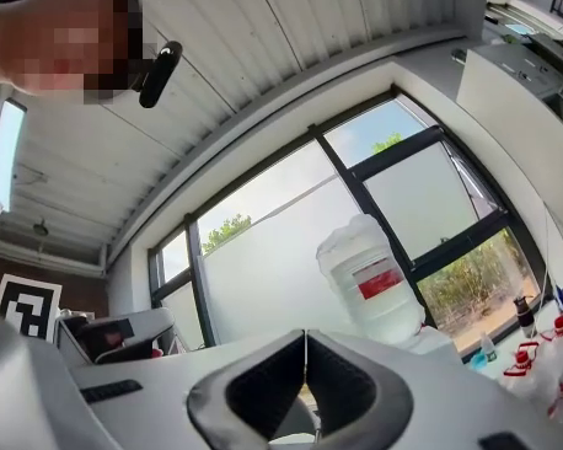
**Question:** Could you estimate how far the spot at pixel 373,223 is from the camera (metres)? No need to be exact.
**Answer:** Its depth is about 0.61 metres.

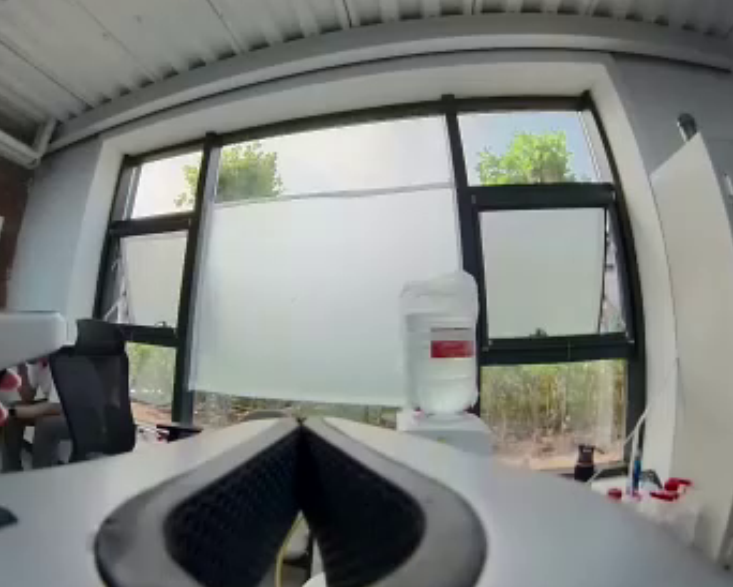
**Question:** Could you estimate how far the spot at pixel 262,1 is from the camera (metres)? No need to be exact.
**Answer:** Its depth is about 1.30 metres.

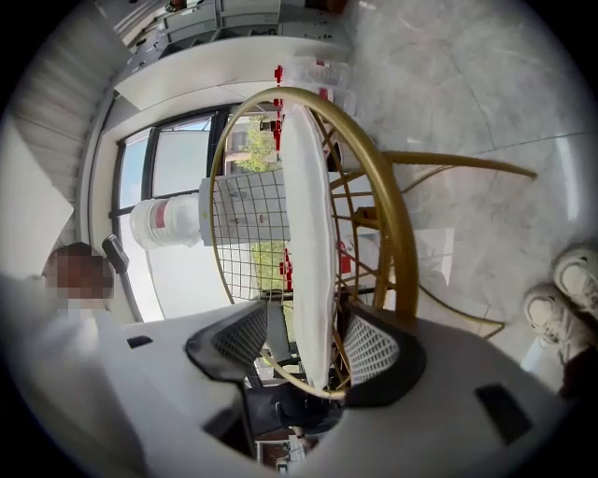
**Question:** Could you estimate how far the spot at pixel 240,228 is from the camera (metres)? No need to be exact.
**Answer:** Its depth is about 0.56 metres.

